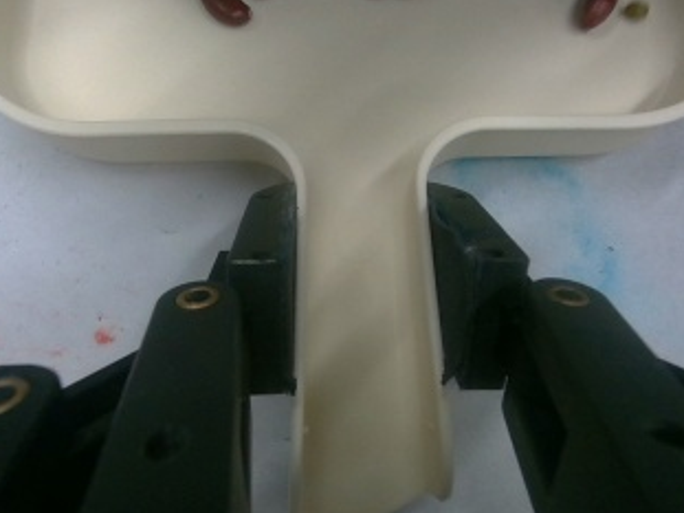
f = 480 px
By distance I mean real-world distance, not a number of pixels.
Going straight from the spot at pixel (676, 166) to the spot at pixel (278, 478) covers 0.119 m.
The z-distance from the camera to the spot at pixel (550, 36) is 0.121 m.
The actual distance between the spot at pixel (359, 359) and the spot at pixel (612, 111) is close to 0.083 m.
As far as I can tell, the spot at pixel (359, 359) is 0.096 m from the camera.
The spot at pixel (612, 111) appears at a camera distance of 0.113 m.
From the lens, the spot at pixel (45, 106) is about 0.109 m away.
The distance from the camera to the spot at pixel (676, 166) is 0.120 m.
